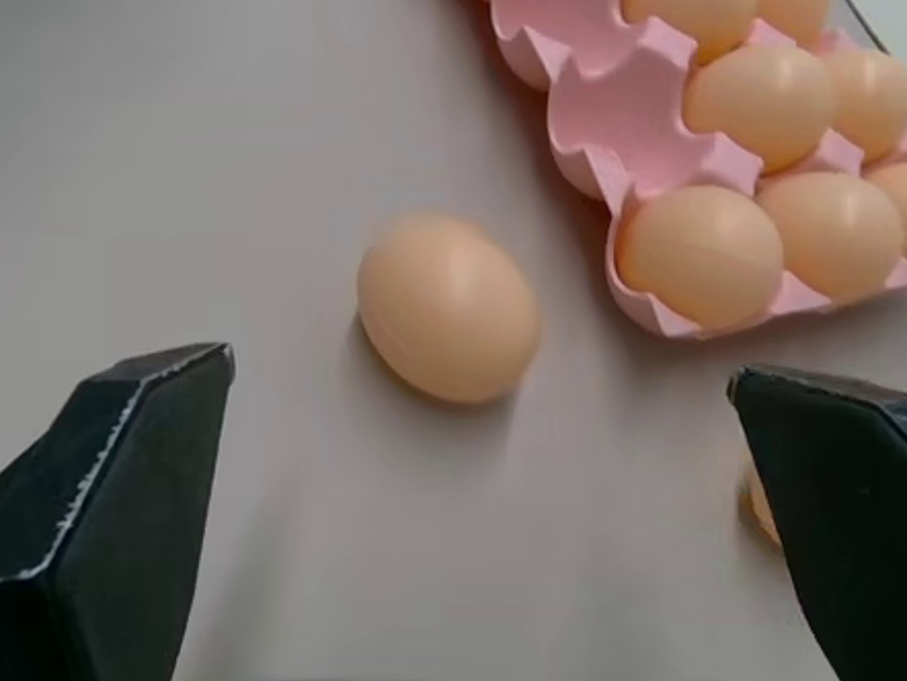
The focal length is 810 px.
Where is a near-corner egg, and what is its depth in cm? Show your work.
Location: (842, 228)
Edges: (813, 172), (866, 294)
Span in the image = √((866 - 813)² + (294 - 172)²) = 133 px
True span ≈ 3.7 cm
Distance from the camera = focal length × true span / span in the image = 810 × 3.7 / 133 = 22.5 cm
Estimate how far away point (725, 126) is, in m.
0.236
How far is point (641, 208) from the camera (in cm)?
21.7
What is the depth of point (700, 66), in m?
0.255
